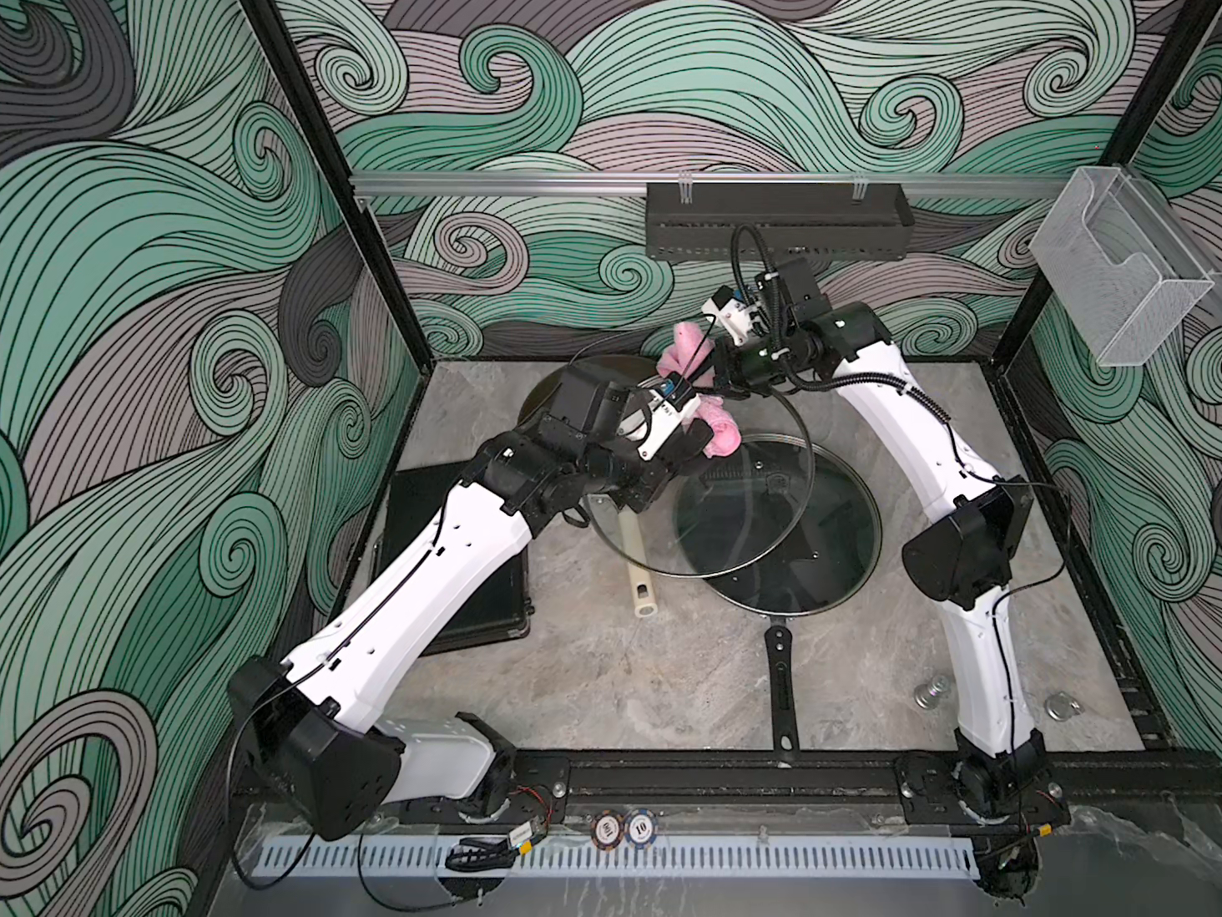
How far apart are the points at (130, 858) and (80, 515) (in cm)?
35.8
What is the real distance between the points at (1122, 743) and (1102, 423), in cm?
47.2
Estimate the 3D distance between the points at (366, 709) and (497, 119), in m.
0.82
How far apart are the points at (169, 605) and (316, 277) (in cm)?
49.5
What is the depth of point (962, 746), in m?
0.68
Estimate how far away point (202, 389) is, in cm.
71.0
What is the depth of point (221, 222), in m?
0.74
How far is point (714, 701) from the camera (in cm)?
82.2
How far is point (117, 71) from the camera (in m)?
0.60
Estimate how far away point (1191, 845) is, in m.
0.71
